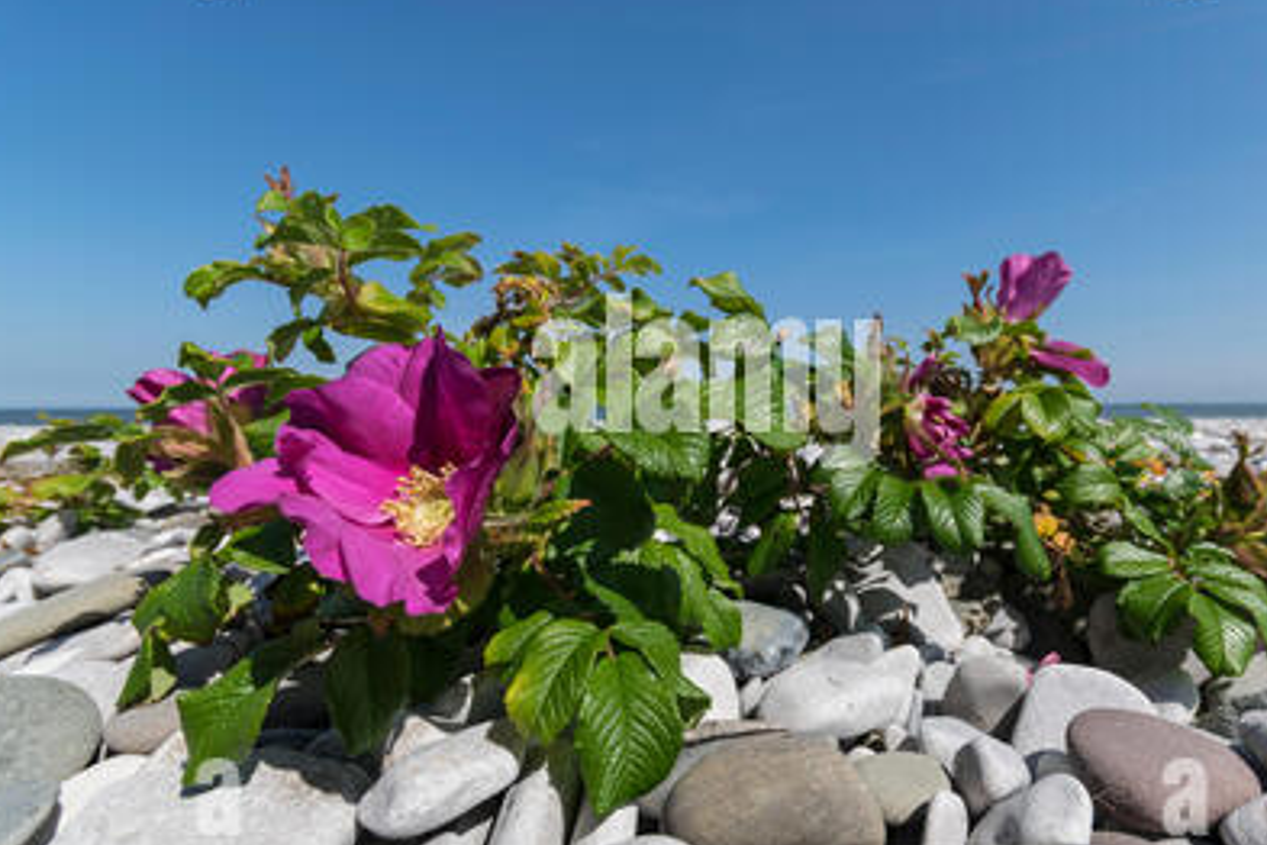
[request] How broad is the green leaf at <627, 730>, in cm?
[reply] Something like 3.1 cm.
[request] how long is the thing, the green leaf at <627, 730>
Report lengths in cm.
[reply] Estimated 4.9 cm.
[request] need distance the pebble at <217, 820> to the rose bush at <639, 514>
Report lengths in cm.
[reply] 16.4 cm or so.
